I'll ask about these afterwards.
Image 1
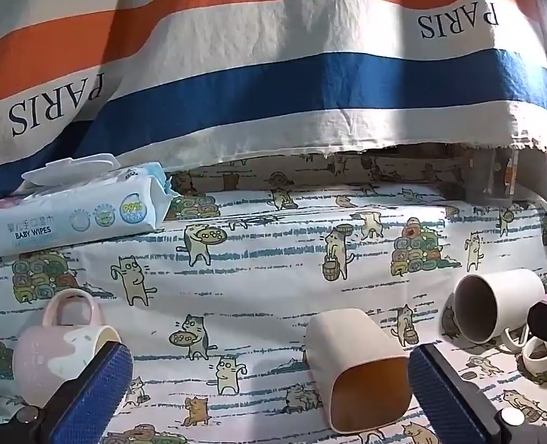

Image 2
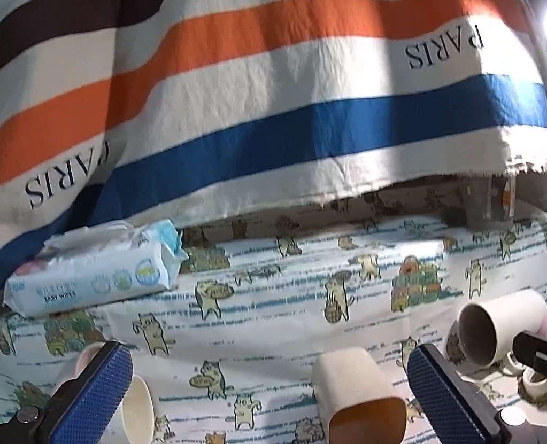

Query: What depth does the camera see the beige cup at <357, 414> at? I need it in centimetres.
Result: Close to 22.2 cm.
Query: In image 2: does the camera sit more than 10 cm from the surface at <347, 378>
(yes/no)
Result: yes
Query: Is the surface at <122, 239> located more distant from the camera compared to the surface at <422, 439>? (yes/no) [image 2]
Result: yes
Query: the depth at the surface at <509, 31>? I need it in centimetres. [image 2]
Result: The camera is 28.8 cm from the surface at <509, 31>.
